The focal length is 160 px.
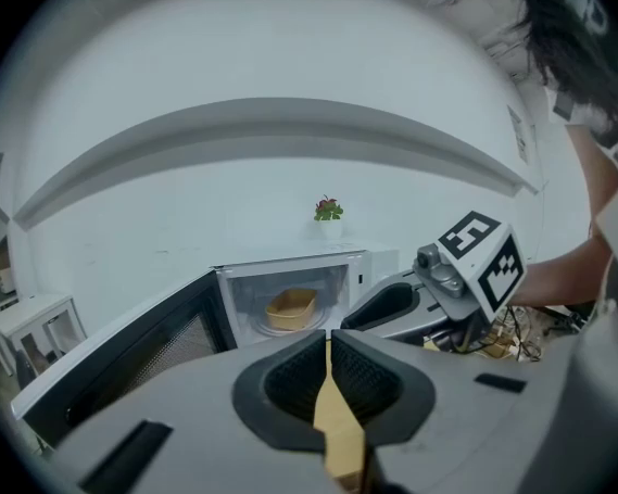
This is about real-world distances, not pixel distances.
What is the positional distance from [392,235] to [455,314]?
2.296ft

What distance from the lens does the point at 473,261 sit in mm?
92

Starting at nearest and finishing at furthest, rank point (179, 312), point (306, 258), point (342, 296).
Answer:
point (179, 312)
point (306, 258)
point (342, 296)

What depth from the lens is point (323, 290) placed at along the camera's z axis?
1.968 feet

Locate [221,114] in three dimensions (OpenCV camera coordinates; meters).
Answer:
(-0.338, -0.489, 0.480)

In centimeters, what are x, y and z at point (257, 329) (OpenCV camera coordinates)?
(-14.4, 22.7, 41.9)

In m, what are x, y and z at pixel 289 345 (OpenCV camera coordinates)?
(-0.011, 0.052, 0.079)

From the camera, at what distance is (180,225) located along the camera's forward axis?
60.5cm

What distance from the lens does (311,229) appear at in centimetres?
67.3

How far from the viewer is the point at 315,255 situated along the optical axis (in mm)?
364

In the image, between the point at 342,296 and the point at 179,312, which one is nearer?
the point at 179,312

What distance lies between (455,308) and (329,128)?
2.516 ft

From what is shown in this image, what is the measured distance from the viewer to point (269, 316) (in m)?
0.42

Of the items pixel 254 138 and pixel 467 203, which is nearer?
pixel 254 138

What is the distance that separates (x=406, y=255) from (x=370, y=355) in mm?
838

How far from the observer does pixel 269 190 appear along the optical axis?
2.069ft

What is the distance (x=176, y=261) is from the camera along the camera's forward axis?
62.3 cm

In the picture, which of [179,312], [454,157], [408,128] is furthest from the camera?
[454,157]

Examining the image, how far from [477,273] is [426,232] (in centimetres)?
85.1

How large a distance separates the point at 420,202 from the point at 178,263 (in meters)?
1.20

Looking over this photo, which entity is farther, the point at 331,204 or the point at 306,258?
the point at 331,204

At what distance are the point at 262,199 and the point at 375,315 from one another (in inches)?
23.29

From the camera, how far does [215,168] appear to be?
0.59 meters
